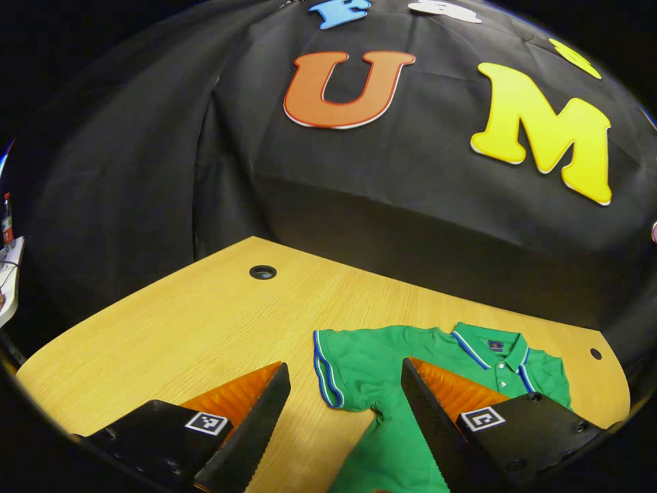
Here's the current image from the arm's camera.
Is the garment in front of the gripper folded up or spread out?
Spread out

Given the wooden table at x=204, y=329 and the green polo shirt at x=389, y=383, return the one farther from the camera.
the wooden table

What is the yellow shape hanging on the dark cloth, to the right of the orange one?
It is a large letter M.

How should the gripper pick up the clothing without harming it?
Pinch the fabric gently and lift it slowly so it doesn't stretch or snag.

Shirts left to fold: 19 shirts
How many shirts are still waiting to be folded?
There are 19 shirts left to fold.

